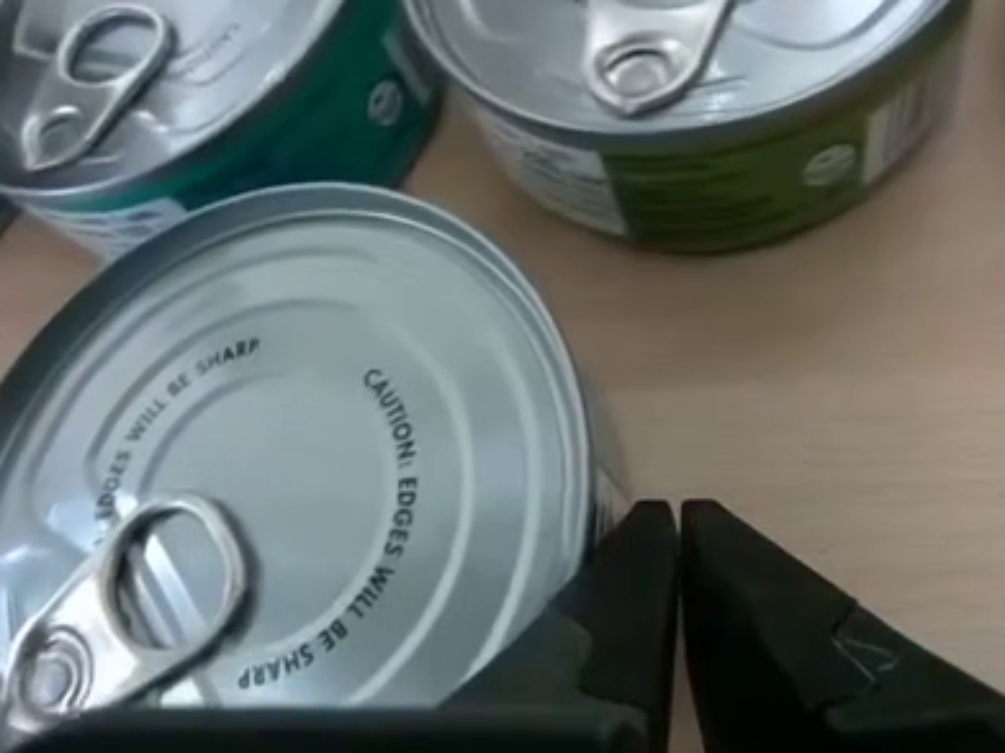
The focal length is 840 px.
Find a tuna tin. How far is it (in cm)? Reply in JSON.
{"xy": [705, 70], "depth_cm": 10.5}
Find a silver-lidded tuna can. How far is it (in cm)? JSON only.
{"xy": [289, 471], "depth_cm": 9.8}
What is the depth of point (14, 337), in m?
0.156
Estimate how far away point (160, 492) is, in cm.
10.1
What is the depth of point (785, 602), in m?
0.075
